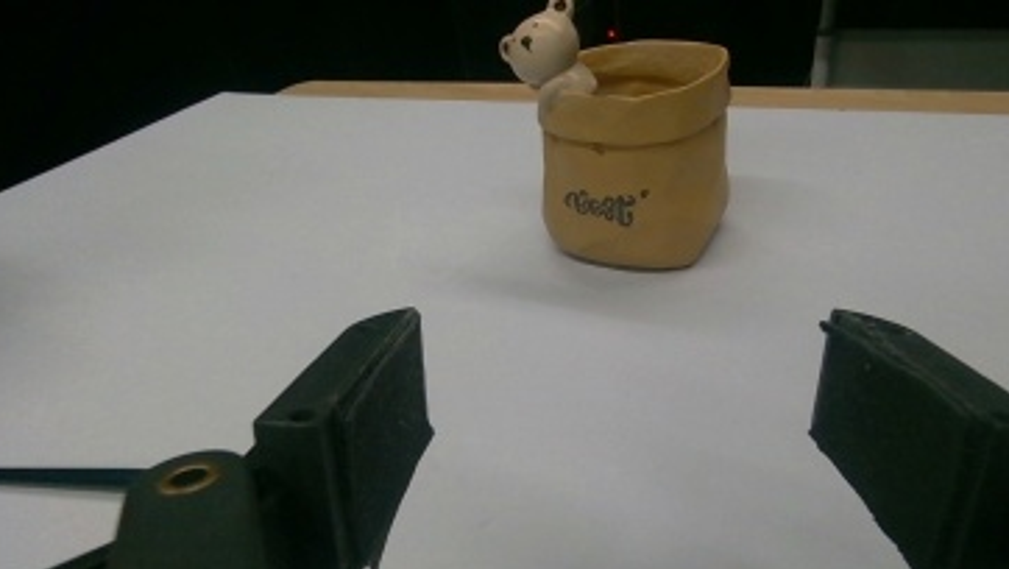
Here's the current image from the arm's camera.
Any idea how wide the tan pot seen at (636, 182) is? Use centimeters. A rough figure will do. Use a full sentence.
The real width of the tan pot seen at (636, 182) is roughly 7 centimeters.
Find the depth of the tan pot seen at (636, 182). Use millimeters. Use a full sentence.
The distance between the lens and the tan pot seen at (636, 182) is 235 millimeters.
